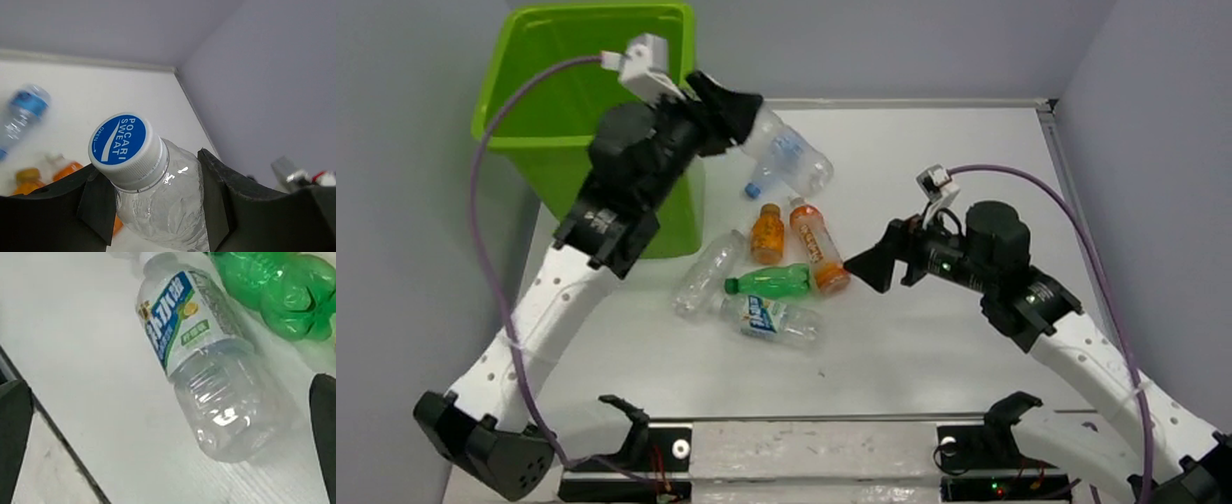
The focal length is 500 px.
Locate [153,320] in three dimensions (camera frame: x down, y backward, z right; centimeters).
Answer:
(-4.5, -38.7, -1.1)

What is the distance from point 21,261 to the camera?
0.61 m

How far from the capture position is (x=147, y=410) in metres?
0.45

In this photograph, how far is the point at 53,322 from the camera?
0.55 m

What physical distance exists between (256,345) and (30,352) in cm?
26.8

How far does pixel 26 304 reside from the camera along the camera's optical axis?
58.0 centimetres

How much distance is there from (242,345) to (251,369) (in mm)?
23

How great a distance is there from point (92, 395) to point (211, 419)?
17.6 centimetres

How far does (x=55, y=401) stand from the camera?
517 mm

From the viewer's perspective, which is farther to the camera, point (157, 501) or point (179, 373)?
point (157, 501)

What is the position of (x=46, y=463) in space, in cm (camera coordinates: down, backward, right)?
(8.2, -50.3, -11.8)

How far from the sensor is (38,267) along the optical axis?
1.918 ft

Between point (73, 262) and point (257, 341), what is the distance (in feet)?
0.83

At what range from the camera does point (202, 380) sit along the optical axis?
356 millimetres

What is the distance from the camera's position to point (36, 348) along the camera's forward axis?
1.810 feet

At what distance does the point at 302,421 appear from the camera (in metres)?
0.37

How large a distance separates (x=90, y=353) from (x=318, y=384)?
0.39 m

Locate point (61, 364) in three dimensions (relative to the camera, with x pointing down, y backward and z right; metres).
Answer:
(-0.015, -0.525, -0.110)

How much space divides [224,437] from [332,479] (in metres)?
0.21
